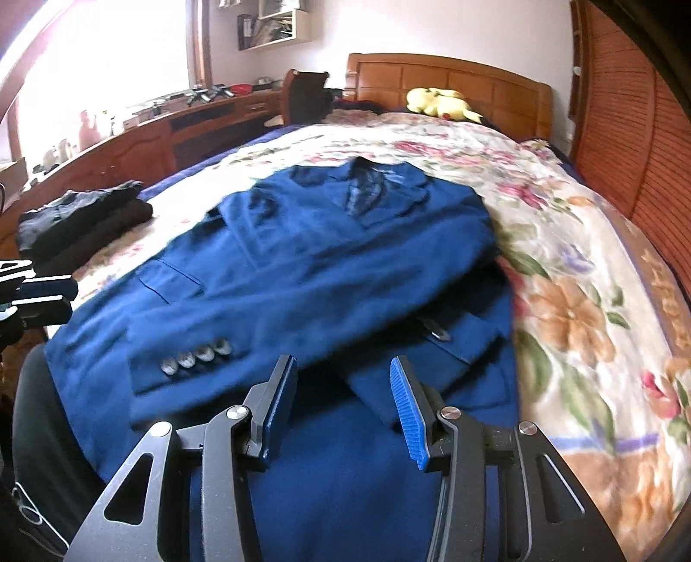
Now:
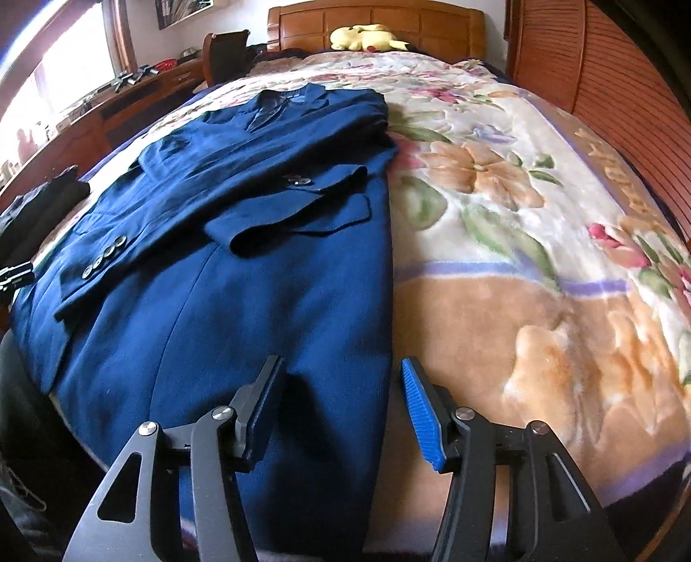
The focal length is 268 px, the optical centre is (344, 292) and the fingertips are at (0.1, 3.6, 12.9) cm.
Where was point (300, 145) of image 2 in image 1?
[432, 276]
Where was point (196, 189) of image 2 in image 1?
[324, 308]
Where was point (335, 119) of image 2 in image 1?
[457, 241]
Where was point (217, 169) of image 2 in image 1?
[346, 286]
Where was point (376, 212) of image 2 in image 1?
[511, 392]
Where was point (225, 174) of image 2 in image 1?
[356, 297]
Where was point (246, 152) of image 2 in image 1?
[367, 261]
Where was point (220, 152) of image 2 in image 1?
[334, 249]
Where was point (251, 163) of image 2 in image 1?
[383, 287]
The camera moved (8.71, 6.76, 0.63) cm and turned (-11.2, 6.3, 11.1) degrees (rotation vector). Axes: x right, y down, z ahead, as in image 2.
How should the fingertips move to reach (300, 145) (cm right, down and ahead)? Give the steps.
Same point in image 1: (432, 276)
Lens distortion: too large to triangulate
Depth by eye ≈ 22.1 cm
Right of the camera ≈ -4.1 cm
Down from the camera ≈ -13.9 cm
From the fingertips = (right, down, depth) - fingertips = (-4.1, -13.9, 22.1) - (0.1, 3.6, 12.9) = (-4.2, -17.5, 9.2) cm
Between the fingers? no
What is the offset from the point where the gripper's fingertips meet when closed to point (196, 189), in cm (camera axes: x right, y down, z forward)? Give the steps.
Same point in image 1: (324, 308)
Lens distortion: too large to triangulate
Depth by eye ≈ 18.9 cm
Right of the camera ≈ -12.5 cm
Down from the camera ≈ -8.8 cm
From the fingertips = (right, down, depth) - fingertips = (-12.5, -8.8, 18.9) - (0.1, 3.6, 12.9) = (-12.6, -12.4, 6.0) cm
Between the fingers? no
